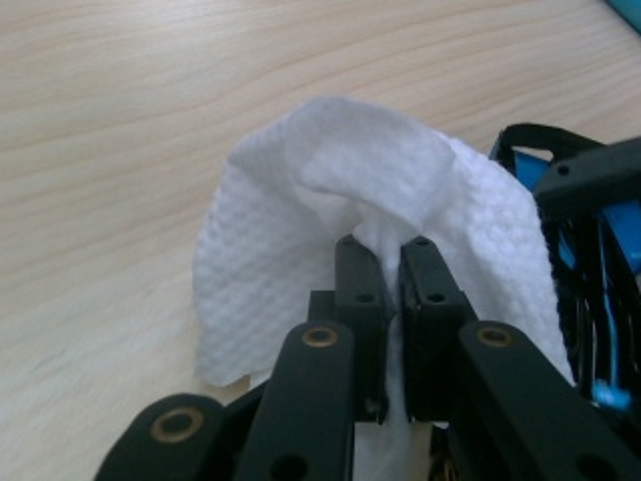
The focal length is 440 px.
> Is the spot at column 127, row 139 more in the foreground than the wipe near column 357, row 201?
No
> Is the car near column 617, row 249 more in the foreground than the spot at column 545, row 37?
Yes
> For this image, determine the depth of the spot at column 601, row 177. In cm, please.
11.5 centimetres
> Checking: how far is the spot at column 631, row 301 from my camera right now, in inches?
4.8 inches
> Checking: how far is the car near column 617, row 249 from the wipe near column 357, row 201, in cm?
9.7 centimetres
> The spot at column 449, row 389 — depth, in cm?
7.2 centimetres
